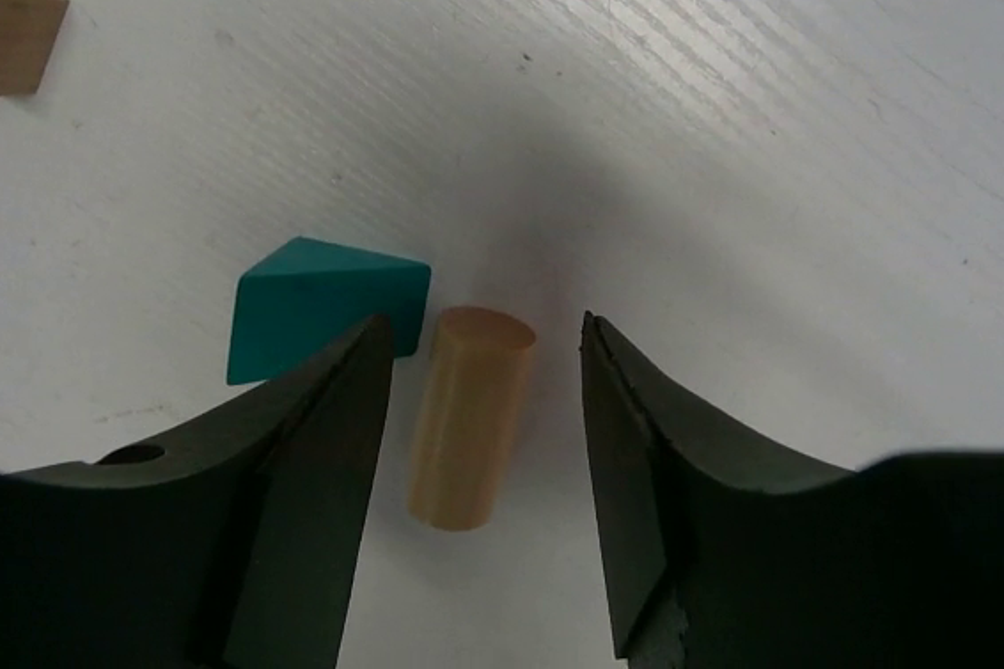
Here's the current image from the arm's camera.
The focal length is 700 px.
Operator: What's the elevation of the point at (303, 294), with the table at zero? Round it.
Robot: 1 inch.
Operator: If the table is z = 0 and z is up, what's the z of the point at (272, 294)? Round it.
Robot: 1 inch.
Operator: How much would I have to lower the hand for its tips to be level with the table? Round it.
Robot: 1 inch.
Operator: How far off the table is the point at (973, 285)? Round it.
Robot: 0 inches.
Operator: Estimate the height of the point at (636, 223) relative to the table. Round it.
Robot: 0 inches.
